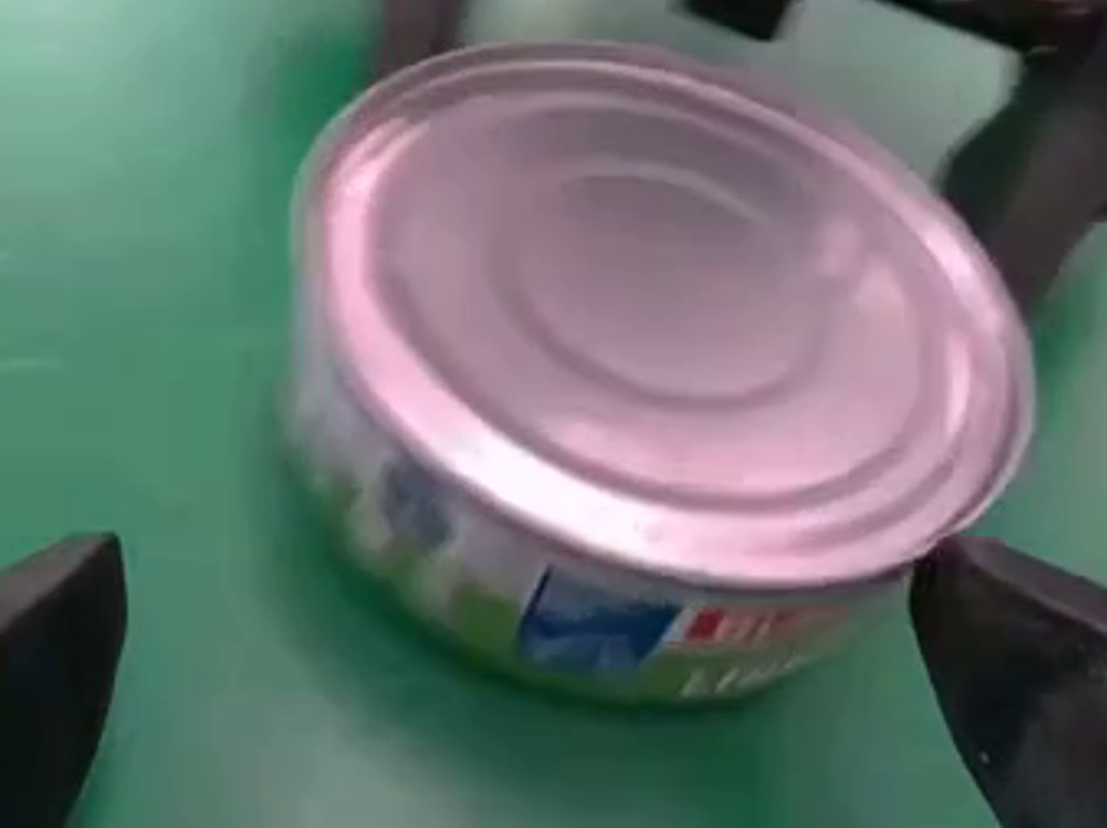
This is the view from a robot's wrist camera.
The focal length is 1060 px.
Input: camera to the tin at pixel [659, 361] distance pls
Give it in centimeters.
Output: 11.1cm
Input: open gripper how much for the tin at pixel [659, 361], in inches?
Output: 3.2in
